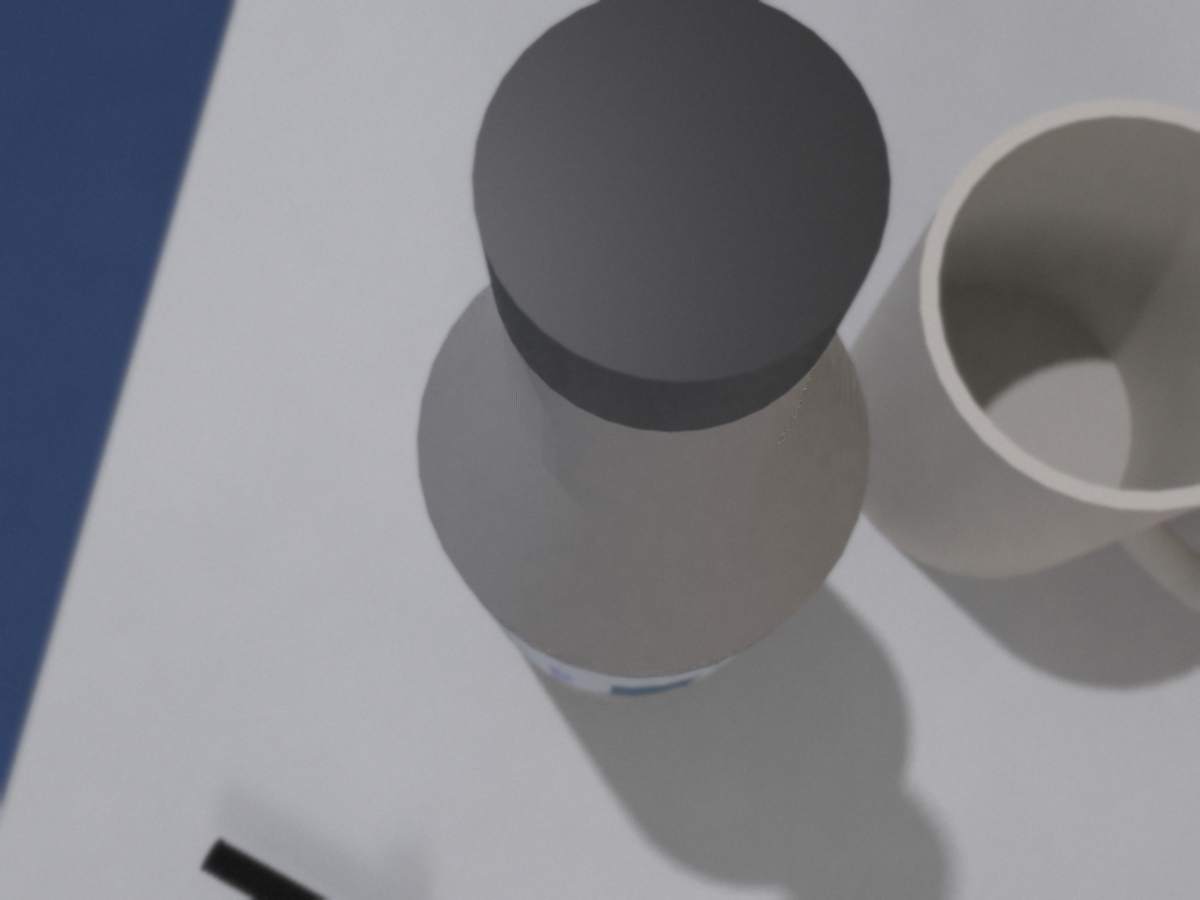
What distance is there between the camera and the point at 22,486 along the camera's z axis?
100.9 cm

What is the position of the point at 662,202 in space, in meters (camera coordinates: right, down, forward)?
(0.004, -0.018, 0.107)

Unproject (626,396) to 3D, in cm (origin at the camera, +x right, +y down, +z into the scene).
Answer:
(0.2, -0.4, 11.1)

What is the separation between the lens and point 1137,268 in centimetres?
30.4

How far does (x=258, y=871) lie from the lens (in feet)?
1.018

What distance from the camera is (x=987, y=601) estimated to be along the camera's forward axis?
33.3 centimetres

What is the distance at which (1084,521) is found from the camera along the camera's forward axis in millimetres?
253

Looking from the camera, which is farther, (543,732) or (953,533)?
(543,732)

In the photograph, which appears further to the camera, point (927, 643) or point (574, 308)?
point (927, 643)

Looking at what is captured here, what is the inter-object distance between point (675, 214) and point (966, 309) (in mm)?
248

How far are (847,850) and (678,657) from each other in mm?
151

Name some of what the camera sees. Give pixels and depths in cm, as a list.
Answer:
- bottle [658, 341]: 10.5 cm

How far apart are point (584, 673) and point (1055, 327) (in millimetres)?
167

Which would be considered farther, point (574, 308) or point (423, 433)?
point (423, 433)

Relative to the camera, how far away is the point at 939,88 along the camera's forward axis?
1.169 feet

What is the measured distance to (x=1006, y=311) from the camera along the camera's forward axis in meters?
0.341

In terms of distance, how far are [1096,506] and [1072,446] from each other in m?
0.099

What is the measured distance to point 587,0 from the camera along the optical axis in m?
0.361
